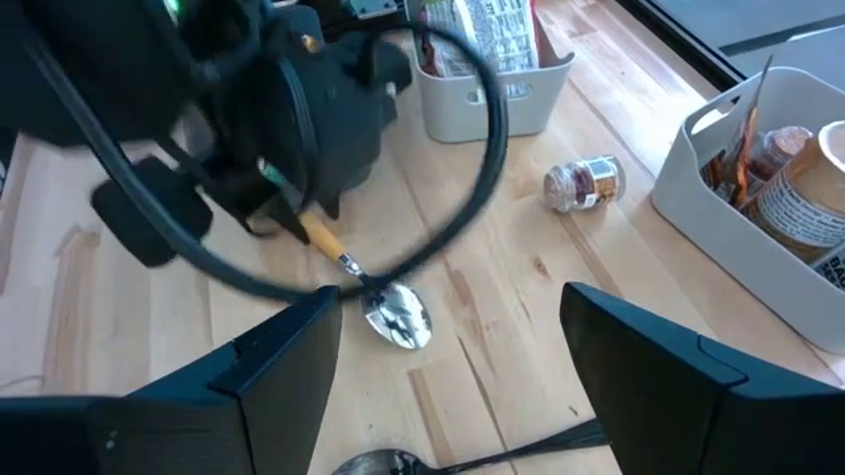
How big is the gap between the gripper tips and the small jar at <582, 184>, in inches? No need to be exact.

11in

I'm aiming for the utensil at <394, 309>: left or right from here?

left

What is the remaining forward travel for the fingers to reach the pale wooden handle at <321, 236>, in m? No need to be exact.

0.24m

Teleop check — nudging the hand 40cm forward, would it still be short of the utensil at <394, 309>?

no

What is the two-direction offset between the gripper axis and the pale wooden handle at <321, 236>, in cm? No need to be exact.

left by 9cm / down by 7cm

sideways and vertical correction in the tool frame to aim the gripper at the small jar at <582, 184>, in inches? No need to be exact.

right by 5in / down by 1in

